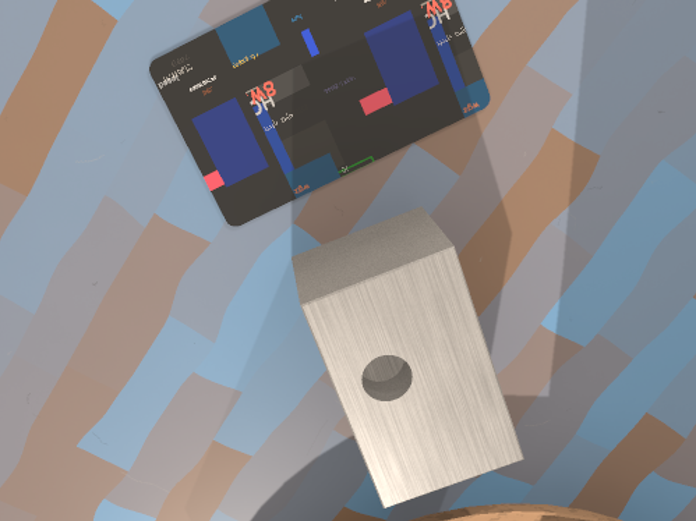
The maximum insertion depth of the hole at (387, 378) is 1.3 cm.
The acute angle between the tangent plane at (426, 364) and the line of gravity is 90 degrees.
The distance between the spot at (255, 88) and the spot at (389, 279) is 7.1 cm.
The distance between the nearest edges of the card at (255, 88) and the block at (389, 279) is 1.6 cm.
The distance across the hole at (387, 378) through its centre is 1.4 cm.
